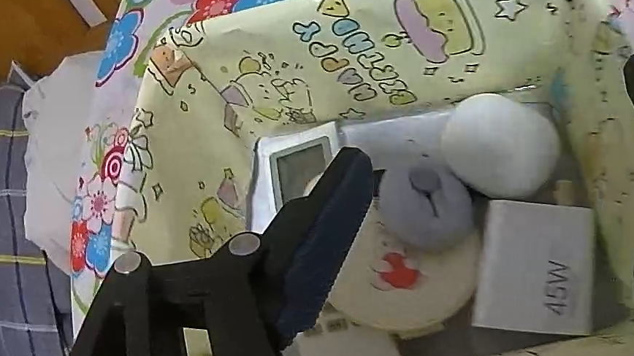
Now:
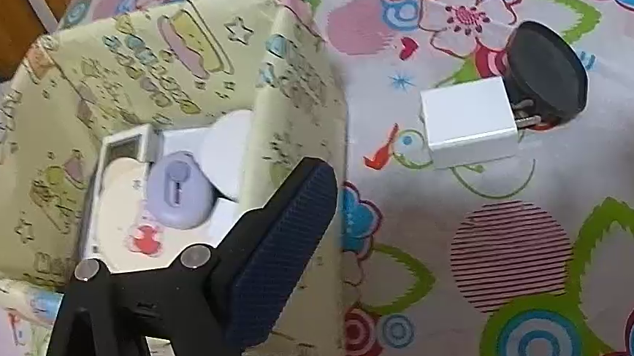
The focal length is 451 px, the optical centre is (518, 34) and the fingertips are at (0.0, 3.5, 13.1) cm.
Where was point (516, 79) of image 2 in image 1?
out of view
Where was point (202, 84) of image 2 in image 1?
[434, 69]
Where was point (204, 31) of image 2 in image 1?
[464, 7]
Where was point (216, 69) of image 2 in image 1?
[462, 51]
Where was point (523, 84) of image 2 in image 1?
out of view
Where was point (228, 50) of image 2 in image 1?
[487, 29]
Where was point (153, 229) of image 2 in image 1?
[402, 255]
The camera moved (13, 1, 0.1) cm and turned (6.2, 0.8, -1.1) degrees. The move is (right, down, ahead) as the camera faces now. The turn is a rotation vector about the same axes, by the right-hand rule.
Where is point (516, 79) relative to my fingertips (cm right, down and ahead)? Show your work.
Same point in image 1: out of view, so can't triangulate
Depth by eye ≈ 23.2 cm
Right of the camera = (x − centre x) × depth ÷ focal length = (516 − 518) × 23.2 ÷ 451 = -0.1 cm
Down from the camera = (y − centre y) × depth ÷ focal length = (79 − 34) × 23.2 ÷ 451 = 2.3 cm
From the fingertips = (right, down, depth) − fingertips = (-0.1, 2.3, 23.2) − (0.0, 3.5, 13.1) = (-0.1, -1.2, 10.1) cm
Would closing now pinch that exact spot? no
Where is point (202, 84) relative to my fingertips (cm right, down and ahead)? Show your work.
Same point in image 1: (434, 69)
Lens distortion: too large to triangulate
Depth by eye ≈ 20.1 cm
Right of the camera ≈ -17.2 cm
Down from the camera ≈ 2.7 cm
From the fingertips = (right, down, depth) − fingertips = (-17.2, 2.7, 20.1) − (0.0, 3.5, 13.1) = (-17.2, -0.8, 7.0) cm
Would closing now pinch that exact spot? no
